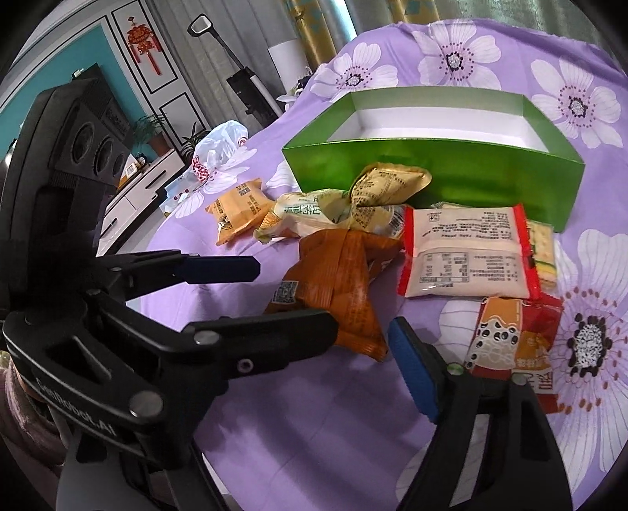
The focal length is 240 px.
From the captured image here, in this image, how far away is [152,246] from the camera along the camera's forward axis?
0.335 meters

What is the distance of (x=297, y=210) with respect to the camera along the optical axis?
0.188m

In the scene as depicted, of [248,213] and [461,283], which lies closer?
[461,283]

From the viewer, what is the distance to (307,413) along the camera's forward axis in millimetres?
117

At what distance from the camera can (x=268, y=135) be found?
0.473 metres

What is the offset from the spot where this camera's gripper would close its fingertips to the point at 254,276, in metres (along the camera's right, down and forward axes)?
(-0.044, -0.022, 0.039)

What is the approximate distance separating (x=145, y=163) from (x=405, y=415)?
2.417 meters

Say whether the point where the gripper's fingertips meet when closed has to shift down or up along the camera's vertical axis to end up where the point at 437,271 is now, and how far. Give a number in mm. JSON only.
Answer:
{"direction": "up", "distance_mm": 28}

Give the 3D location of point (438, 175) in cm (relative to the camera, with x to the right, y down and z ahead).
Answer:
(9.5, -6.3, 16.1)

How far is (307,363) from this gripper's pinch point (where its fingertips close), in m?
0.032

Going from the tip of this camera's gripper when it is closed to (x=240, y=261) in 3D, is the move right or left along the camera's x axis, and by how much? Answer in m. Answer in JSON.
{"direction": "left", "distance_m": 0.052}

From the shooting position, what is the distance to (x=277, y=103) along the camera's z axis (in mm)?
1249

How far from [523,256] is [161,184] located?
7.342 ft

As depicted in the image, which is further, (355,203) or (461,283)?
(355,203)

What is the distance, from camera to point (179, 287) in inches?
9.08

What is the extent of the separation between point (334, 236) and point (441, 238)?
69 mm

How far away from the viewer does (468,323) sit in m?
0.120

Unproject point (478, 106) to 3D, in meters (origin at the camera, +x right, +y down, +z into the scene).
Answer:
(0.223, -0.206, 0.224)

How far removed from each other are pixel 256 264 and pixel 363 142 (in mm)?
123

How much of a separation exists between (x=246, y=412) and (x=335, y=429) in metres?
0.058

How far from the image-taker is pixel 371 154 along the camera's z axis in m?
0.177

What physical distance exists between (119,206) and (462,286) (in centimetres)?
220.6

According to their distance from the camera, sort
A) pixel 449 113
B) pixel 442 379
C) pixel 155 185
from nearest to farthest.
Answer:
1. pixel 442 379
2. pixel 449 113
3. pixel 155 185

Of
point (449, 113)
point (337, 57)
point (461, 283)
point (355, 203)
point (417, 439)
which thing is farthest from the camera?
point (337, 57)

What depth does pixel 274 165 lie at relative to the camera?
35.1cm

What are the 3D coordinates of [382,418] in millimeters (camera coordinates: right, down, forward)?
(36, 85, 104)
